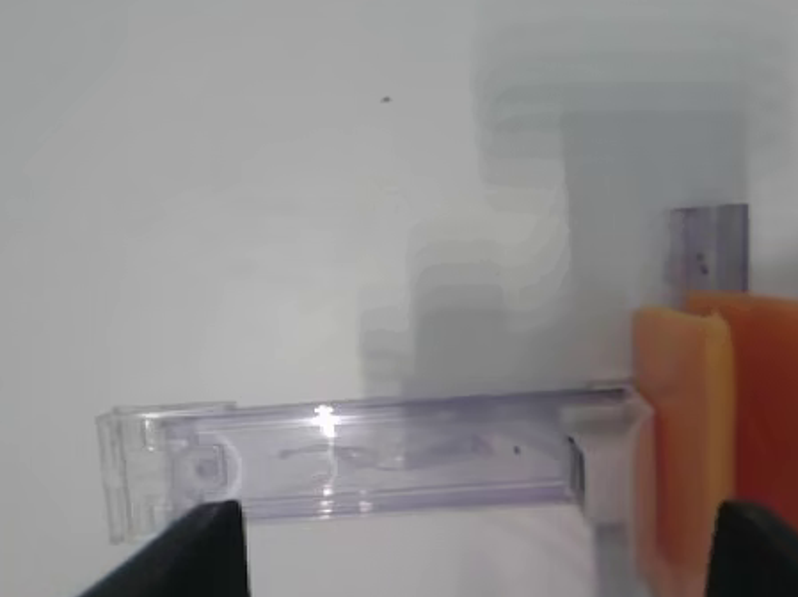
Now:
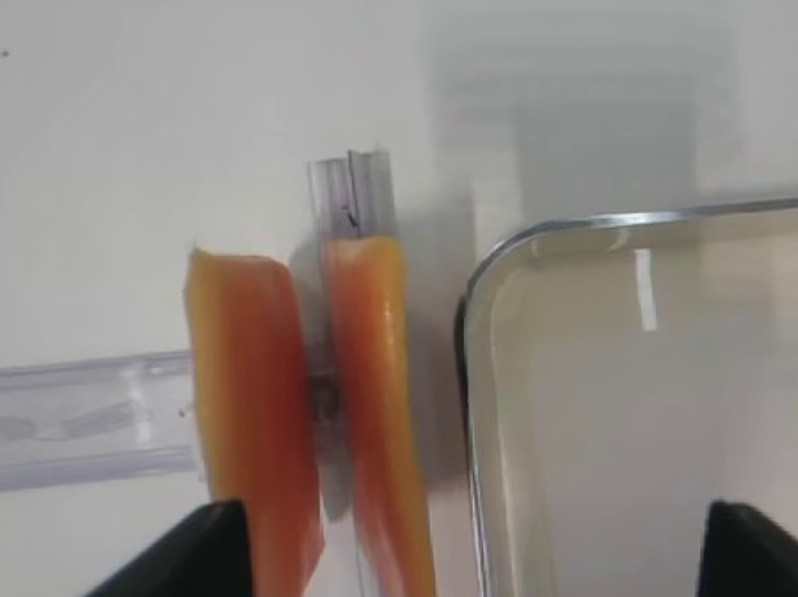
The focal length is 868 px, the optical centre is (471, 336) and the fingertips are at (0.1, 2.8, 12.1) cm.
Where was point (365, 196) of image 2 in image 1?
[720, 245]
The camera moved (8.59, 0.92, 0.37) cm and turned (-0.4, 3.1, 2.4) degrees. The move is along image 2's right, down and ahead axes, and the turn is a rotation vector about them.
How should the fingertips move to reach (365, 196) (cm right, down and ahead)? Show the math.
In image 1: (720, 245)
Lens distortion: small
Corrected for the turn = (720, 245) rotated by (0.4, -3.1, -2.4) degrees = (666, 231)
Shift in x = 666 - 365 = 301 px
Pixels from centre = 666 - 471 = 195 px
Depth = (focal length * move right - pixels from centre * move ahead) / shift = (868 * 8.59 - 195 * 0.37) / 301 = (7456.12 - 72.15) / 301 = 7383.97 / 301 = 24.5 cm
Right of the camera = (x - centre x) * depth / focal length = (365 - 471) * 24.5 / 868 = -3.0 cm
Down from the camera = (y - centre y) * depth / focal length = (196 - 336) * 24.5 / 868 = -4.0 cm
From the fingertips = (right, down, depth) - fingertips = (-3.0, -4.0, 24.5) - (0.1, 2.8, 12.1) = (-3.1, -6.8, 12.4) cm
Between the fingers? no
